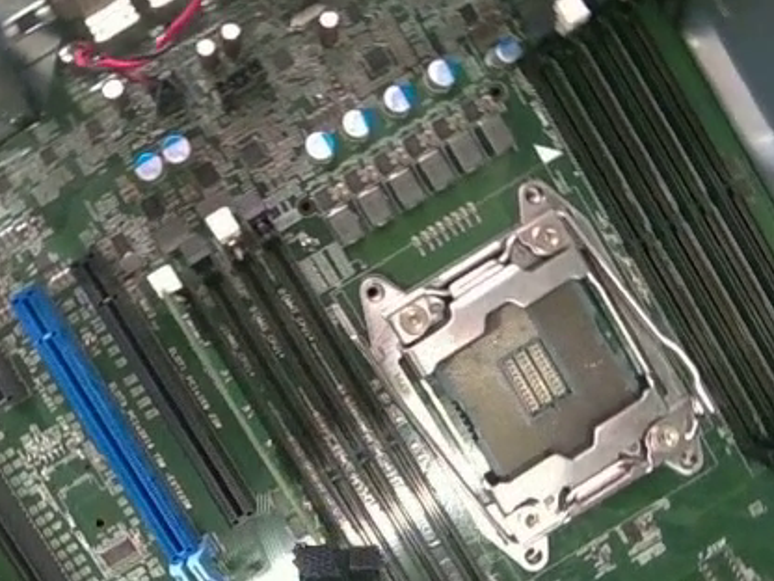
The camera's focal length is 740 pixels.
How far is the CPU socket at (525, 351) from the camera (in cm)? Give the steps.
Physical size ≈ 8.4 cm
Opposite edges: (465, 258), (615, 491)
Size in the image = √((615 - 465)² + (491 - 258)²) = 277 px
Depth = focal length · physical size / size in the image = 740 · 8.4 / 277 = 22.4 cm
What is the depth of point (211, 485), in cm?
21.3
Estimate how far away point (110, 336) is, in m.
0.222
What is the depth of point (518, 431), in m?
0.223
